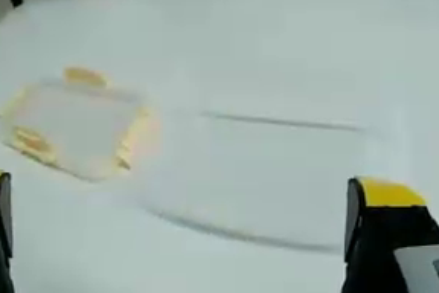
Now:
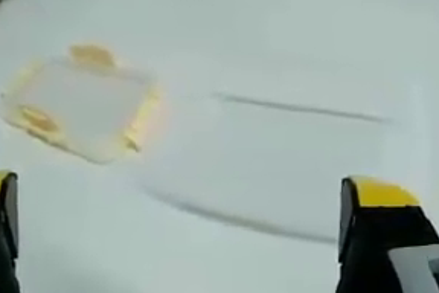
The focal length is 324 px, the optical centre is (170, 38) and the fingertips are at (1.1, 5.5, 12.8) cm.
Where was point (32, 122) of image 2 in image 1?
[26, 143]
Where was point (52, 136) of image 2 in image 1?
[46, 156]
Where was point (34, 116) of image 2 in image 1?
[28, 137]
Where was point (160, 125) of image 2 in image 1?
[151, 142]
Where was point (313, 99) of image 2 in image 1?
[300, 114]
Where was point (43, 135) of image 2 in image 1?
[37, 155]
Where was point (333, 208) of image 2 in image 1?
[327, 218]
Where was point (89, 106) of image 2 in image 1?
[81, 126]
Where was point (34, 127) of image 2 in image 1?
[28, 148]
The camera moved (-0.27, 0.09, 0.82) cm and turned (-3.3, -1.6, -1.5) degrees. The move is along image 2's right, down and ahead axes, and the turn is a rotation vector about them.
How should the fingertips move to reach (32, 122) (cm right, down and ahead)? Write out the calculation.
In image 1: (26, 143)
Lens distortion: too large to triangulate
Depth by eye ≈ 28.5 cm
Right of the camera ≈ -13.3 cm
Down from the camera ≈ 8.2 cm
From the fingertips = (right, down, depth) − fingertips = (-13.3, 8.2, 28.5) − (1.1, 5.5, 12.8) = (-14.4, 2.7, 15.7) cm
Between the fingers? no
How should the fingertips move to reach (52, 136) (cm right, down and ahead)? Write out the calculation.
In image 1: (46, 156)
Lens distortion: too large to triangulate
Depth by eye ≈ 27.7 cm
Right of the camera ≈ -11.0 cm
Down from the camera ≈ 9.1 cm
From the fingertips = (right, down, depth) − fingertips = (-11.0, 9.1, 27.7) − (1.1, 5.5, 12.8) = (-12.1, 3.6, 14.9) cm
Between the fingers? no
